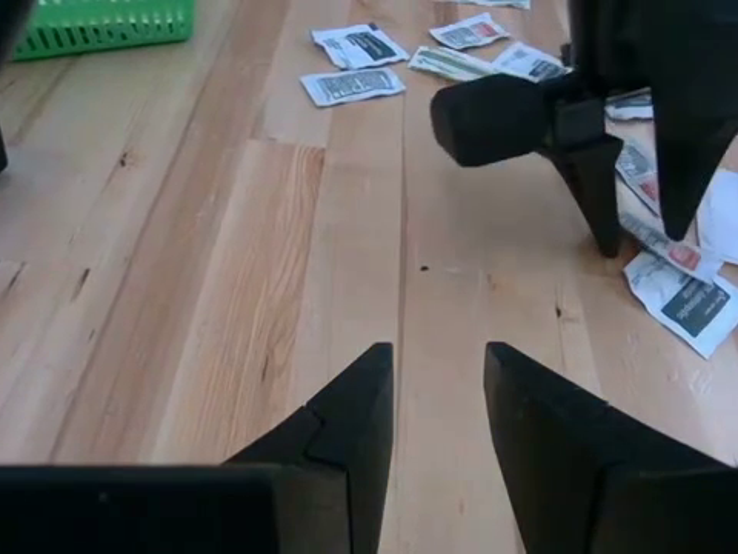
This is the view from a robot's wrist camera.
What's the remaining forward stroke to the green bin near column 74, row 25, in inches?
8.9 in
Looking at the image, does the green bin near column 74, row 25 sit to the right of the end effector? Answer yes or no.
no
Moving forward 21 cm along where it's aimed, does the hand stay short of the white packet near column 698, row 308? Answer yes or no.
no
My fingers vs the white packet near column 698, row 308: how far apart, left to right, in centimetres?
right 14.3 cm
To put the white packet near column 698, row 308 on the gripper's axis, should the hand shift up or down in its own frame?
down
